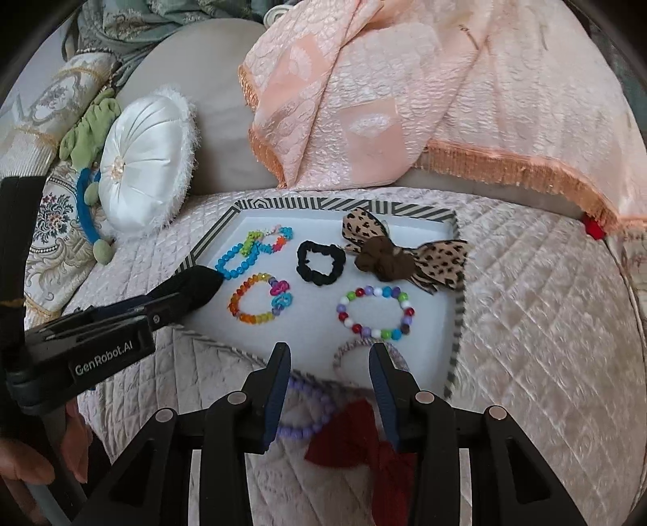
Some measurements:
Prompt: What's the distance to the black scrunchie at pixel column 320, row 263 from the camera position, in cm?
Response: about 29.2 cm

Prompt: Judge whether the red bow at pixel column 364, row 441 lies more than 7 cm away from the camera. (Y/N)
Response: Y

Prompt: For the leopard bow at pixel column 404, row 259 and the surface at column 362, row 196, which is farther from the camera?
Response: the surface at column 362, row 196

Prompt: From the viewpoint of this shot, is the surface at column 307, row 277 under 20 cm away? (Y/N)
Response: N

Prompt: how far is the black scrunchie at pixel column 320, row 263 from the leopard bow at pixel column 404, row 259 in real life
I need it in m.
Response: about 0.103 m

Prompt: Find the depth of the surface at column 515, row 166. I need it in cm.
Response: about 26.0 cm

